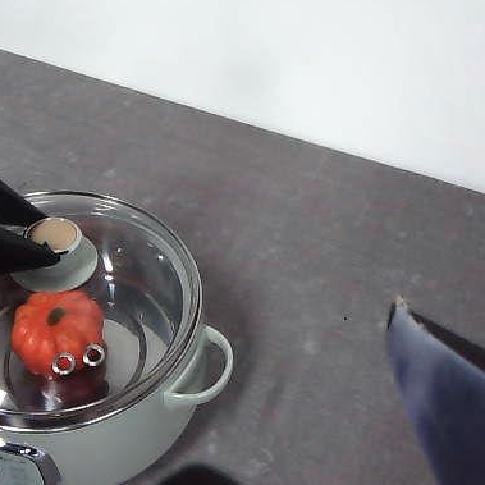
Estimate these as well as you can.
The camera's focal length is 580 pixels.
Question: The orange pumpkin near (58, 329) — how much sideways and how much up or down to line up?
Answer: Lining up the fingers on the orange pumpkin near (58, 329) means moving them 11.1 centimeters to the left and 20.6 centimeters down.

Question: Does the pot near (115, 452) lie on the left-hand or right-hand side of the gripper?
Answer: With respect to the fingers, the pot near (115, 452) is located on the left.

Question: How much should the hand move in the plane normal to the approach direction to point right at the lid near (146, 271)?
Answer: Aligning the claw with the lid near (146, 271) in the gripper's frame takes 4.0 centimeters to the left and 19.6 centimeters down.

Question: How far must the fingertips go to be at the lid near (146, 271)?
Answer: Straight-line range from the fingertips to the lid near (146, 271): 44.4 centimeters.

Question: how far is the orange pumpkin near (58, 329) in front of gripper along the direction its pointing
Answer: Projected onto the approach axis, the distance from the fingertips to the orange pumpkin near (58, 329) comes to 31.0 centimeters.

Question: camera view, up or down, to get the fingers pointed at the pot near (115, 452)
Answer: For the jaws to point directly at the pot near (115, 452), the camera frame direction is down.

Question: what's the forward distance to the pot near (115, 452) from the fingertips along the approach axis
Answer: The gripper's remaining advance to be level with the pot near (115, 452) is 22.9 centimeters.

